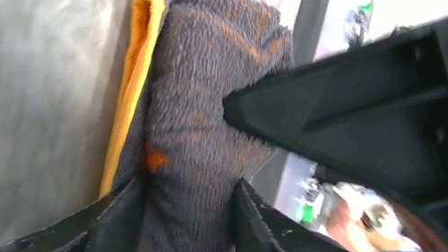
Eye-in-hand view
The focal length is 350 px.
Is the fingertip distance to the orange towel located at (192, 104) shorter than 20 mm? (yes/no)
No
